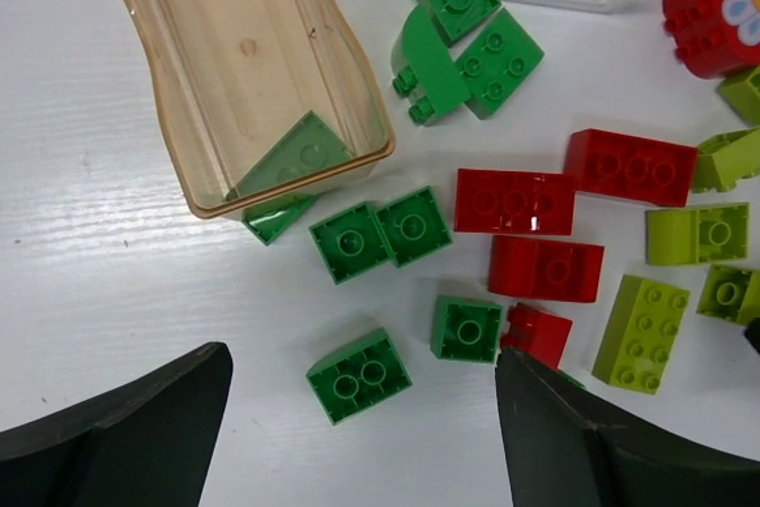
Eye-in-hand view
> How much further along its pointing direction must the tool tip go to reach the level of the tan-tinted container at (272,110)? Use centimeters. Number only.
15.7
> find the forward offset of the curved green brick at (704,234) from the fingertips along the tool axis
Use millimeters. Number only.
129
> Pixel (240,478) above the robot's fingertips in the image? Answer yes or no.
no
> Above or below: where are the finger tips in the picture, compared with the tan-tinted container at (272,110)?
below
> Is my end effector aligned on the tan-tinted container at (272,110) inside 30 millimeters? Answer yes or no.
no
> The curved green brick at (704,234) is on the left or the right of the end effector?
right
